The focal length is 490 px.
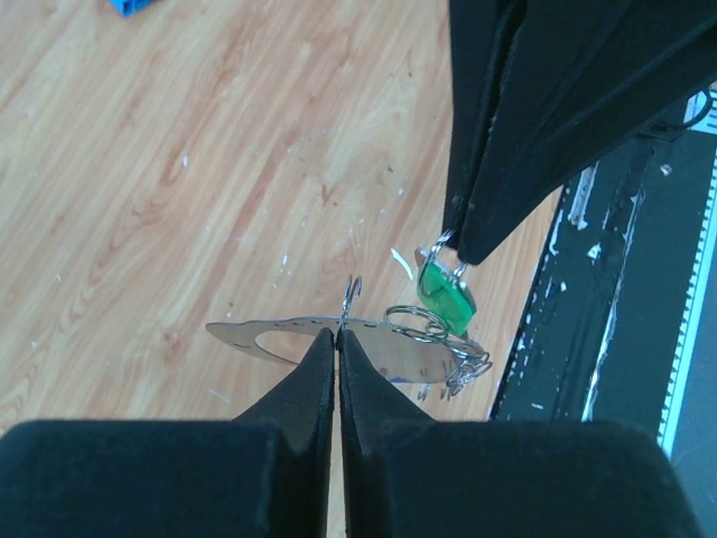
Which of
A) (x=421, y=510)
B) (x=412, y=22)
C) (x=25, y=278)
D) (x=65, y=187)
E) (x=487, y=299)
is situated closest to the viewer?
(x=421, y=510)

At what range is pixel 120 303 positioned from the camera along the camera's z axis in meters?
0.436

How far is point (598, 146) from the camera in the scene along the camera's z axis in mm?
123

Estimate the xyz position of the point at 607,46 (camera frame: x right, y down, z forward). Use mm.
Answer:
(50, -45, 99)

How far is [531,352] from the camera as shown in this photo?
40.5 cm

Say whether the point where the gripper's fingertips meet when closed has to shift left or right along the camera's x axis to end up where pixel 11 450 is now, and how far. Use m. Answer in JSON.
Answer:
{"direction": "left", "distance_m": 0.018}

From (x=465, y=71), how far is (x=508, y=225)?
0.043 m

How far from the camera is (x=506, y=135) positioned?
0.102 meters

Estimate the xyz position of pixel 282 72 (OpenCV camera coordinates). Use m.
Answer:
(-0.081, -0.209, 0.513)

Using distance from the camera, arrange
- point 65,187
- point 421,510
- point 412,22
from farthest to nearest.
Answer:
point 412,22 > point 65,187 > point 421,510

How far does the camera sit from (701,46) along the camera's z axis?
0.368 feet

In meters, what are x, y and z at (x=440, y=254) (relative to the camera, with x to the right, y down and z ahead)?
(0.026, -0.004, 0.155)

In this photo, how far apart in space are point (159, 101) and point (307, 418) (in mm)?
518

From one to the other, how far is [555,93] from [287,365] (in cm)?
35.3

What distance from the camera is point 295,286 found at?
434 mm

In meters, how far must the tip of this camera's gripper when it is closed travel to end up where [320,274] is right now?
0.289

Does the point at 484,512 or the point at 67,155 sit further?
the point at 67,155

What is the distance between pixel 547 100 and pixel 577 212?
1.281 feet

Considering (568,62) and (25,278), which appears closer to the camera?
(568,62)

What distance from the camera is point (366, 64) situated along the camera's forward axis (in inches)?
20.12

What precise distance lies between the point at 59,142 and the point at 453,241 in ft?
1.706

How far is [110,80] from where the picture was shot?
1.716ft

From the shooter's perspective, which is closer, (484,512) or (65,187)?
(484,512)

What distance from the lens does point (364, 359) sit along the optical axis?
0.117m

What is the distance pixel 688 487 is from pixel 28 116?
0.708 metres

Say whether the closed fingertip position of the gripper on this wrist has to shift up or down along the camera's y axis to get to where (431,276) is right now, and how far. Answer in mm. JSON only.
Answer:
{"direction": "up", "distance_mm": 18}

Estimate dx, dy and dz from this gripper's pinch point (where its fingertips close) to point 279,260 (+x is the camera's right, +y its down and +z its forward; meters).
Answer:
(-0.066, -0.028, 0.294)
